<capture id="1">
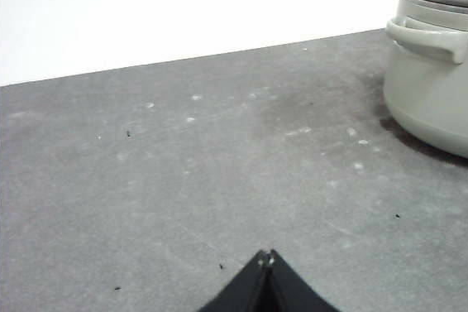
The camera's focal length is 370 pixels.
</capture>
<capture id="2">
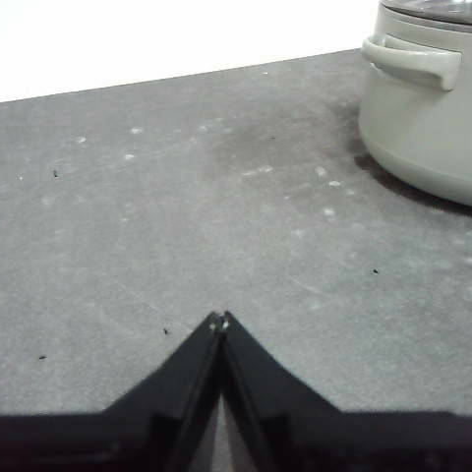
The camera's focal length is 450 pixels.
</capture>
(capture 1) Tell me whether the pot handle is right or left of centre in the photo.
right

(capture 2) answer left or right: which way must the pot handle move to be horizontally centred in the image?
left

